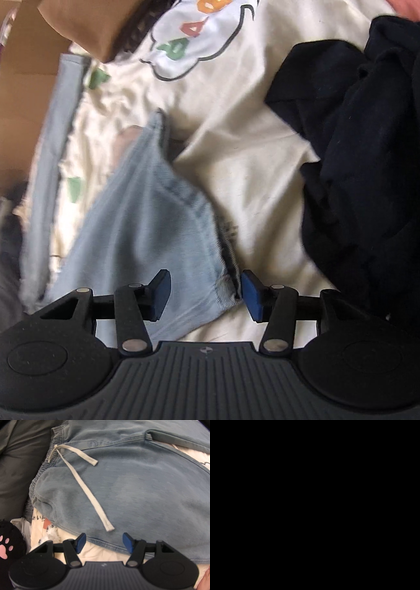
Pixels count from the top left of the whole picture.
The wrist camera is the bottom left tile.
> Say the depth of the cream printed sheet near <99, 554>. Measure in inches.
About 8 in
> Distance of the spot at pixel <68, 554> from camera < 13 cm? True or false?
True
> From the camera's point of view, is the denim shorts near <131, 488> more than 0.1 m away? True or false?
True
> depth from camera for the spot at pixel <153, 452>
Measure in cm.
About 17 cm
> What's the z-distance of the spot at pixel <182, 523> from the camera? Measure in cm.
About 14 cm
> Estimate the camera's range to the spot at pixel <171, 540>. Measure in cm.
About 15 cm
